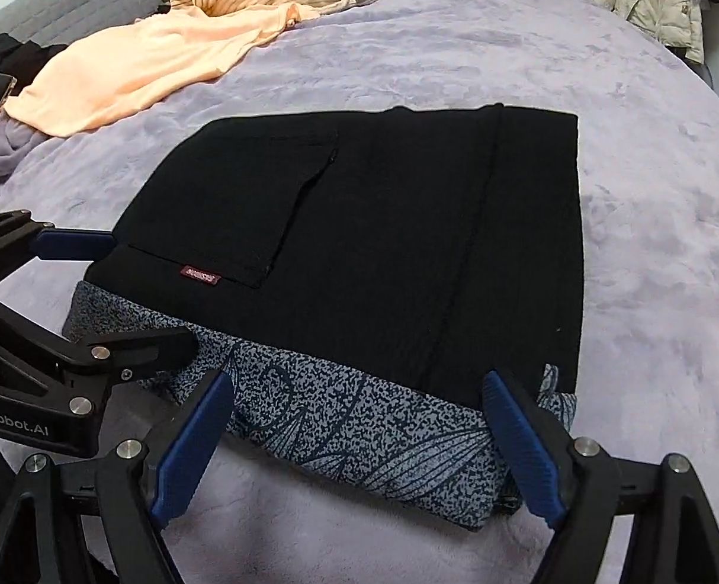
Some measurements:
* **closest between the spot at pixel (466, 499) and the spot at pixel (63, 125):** The spot at pixel (466, 499)
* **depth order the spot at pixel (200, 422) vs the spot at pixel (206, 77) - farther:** The spot at pixel (206, 77)
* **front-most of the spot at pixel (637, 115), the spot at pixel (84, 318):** The spot at pixel (84, 318)
